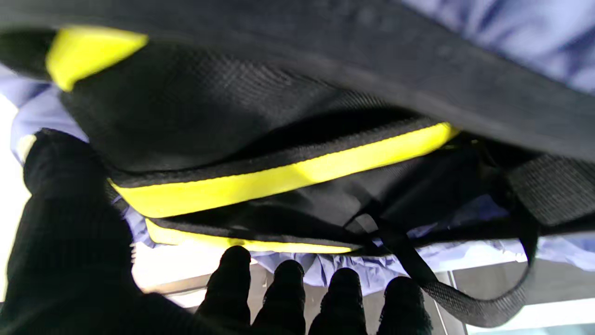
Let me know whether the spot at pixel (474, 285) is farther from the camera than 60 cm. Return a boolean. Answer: false
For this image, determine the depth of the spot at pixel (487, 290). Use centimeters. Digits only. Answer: 39.1
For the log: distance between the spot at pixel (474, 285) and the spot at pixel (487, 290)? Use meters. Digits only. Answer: 0.017
